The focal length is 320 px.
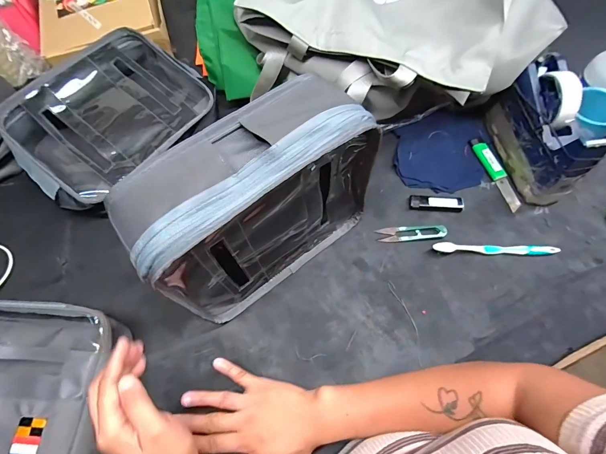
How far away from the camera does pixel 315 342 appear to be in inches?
16.58

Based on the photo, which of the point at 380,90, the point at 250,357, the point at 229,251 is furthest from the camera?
the point at 380,90

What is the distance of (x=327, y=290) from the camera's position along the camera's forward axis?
453mm

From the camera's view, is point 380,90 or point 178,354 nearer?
point 178,354

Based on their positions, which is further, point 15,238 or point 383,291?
point 15,238

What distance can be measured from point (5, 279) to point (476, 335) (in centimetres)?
67.1

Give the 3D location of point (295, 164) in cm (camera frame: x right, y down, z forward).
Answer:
(-0.7, -5.6, 28.7)

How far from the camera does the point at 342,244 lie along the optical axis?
1.572ft

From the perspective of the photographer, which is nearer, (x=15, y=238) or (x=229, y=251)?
(x=229, y=251)

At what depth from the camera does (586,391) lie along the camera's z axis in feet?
0.840

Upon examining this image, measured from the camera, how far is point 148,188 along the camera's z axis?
27.9cm

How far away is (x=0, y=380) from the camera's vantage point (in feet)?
1.135

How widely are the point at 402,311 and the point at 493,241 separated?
0.183 metres

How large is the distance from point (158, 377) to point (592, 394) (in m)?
0.445

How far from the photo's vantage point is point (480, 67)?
418 millimetres

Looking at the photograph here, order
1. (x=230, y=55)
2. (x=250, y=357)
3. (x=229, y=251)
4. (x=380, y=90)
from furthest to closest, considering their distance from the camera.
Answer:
(x=230, y=55) > (x=380, y=90) > (x=250, y=357) > (x=229, y=251)

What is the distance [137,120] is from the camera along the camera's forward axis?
0.511 m

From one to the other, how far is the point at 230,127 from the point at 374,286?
0.290 metres

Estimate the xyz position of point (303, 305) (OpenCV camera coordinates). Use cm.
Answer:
(0.0, 10.9, 44.4)

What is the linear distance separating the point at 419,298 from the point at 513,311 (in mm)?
125

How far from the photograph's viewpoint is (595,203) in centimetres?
50.2

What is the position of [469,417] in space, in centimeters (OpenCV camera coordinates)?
(15.4, 17.6, 29.4)

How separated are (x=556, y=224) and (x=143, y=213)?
0.562 meters
